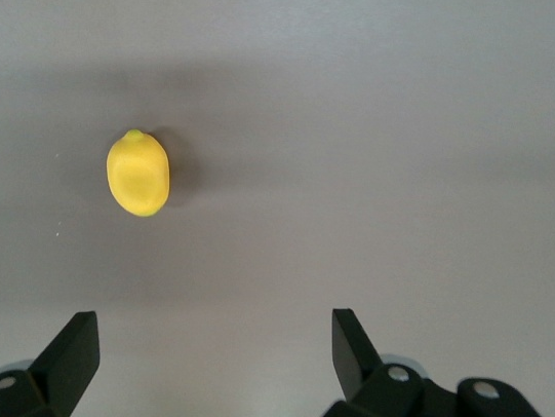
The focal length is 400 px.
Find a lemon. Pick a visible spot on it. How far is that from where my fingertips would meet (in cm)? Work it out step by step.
Where the fingertips would meet: at (215, 316), depth ~ 16.4 cm
Lemon: at (137, 160), depth ~ 38.0 cm
Forward = object depth - fingertip depth = 38.0 - 16.4 = 21.6 cm
Right of the fingertips ~ -8.8 cm
Down from the fingertips ~ -7.1 cm
Distance = sqrt(forward**2 + right**2 + down**2) = sqrt(21.6**2 + (-8.8)**2 + (-7.1)**2) = 24.4 cm
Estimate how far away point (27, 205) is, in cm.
45.6
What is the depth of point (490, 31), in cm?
38.3
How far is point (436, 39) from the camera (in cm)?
38.7
